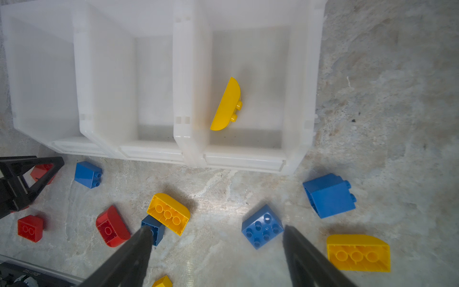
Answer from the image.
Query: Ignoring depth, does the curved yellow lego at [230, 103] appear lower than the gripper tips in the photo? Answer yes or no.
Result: No.
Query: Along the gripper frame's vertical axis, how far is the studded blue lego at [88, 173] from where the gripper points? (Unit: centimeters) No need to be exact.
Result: The up/down move of the end effector in its own frame that lines it up with the studded blue lego at [88, 173] is 8 cm down.
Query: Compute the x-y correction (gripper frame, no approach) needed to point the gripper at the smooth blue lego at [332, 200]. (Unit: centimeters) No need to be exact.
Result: In the tool frame, pointing the fingers straight at the smooth blue lego at [332, 200] calls for a shift of 13 cm to the right and 5 cm down.
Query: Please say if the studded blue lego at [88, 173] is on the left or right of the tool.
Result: Hmm, left.
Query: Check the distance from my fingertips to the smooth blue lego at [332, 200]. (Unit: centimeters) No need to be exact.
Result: About 16 cm from the smooth blue lego at [332, 200].
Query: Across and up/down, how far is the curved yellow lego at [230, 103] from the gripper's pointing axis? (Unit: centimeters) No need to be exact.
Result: The in-plane displacement from the gripper axis to the curved yellow lego at [230, 103] amounts to 1 cm to the right and 4 cm up.
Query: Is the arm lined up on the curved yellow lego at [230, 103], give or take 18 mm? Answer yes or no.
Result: No
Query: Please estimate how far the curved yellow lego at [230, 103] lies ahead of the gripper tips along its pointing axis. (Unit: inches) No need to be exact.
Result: Approx. 5 in.
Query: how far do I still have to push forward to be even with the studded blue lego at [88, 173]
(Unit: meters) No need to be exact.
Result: Approximately 0.16 m.
